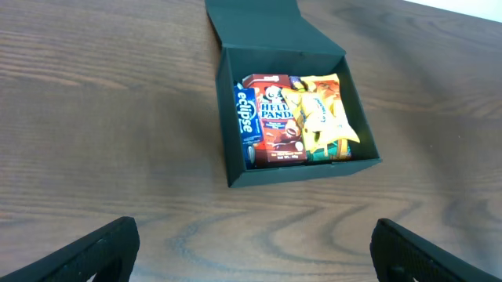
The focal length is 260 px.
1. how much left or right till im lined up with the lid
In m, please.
0.006 m right
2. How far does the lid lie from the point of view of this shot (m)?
0.442 m
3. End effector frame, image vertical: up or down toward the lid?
up
